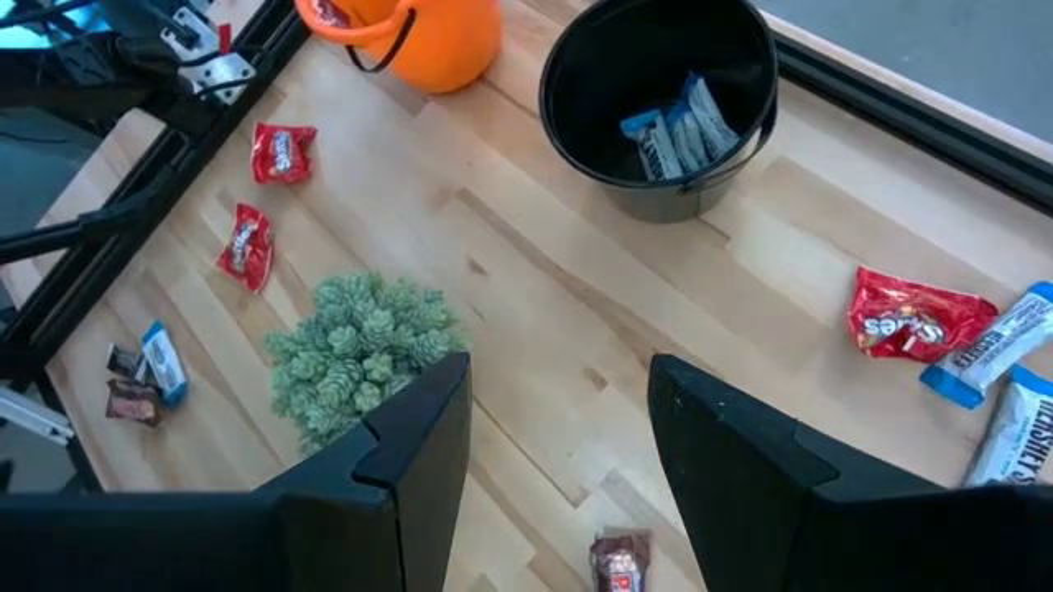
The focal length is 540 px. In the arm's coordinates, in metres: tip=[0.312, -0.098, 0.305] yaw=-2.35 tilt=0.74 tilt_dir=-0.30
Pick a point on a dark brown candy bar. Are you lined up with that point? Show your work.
Dark brown candy bar: at (619, 553)
Going straight down, the gripper lands at: (705, 430)
Error right in the picture ~ -0.061 m
Error up in the picture ~ -0.082 m
Picture right, in the arm's axes = (cos(yaw), sin(yaw)) = (cos(-2.35), sin(-2.35)) = (-0.703, -0.711)
Picture up, in the arm's axes = (-sin(yaw), cos(yaw)) = (0.711, -0.703)
Move = error right * picture right + error up * picture up = -0.061 * (-0.703, -0.711) + (-0.082) * (0.711, -0.703) = (-0.015, 0.101) m
Goal = tip + move = (0.312, -0.098) + (-0.015, 0.101) = (0.297, 0.003) m
Length of the move = sqrt((-0.015)**2 + 0.101**2) = 0.102 m
Lined up (within 0.02 m)? 0.102 >= 0.02, so no
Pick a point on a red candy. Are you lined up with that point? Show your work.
Red candy: at (915, 321)
Going straight down, the gripper lands at: (705, 430)
Error right in the picture ~ 0.137 m
Error up in the picture ~ 0.066 m
Picture right, in the arm's axes = (cos(yaw), sin(yaw)) = (cos(-2.35), sin(-2.35)) = (-0.703, -0.711)
Picture up, in the arm's axes = (-sin(yaw), cos(yaw)) = (0.711, -0.703)
Move = error right * picture right + error up * picture up = 0.137 * (-0.703, -0.711) + 0.066 * (0.711, -0.703) = (-0.049, -0.144) m
Goal = tip + move = (0.312, -0.098) + (-0.049, -0.144) = (0.263, -0.242) m
Length of the move = sqrt((-0.049)**2 + (-0.144)**2) = 0.152 m
Lined up (within 0.02 m)? 0.152 >= 0.02, so no
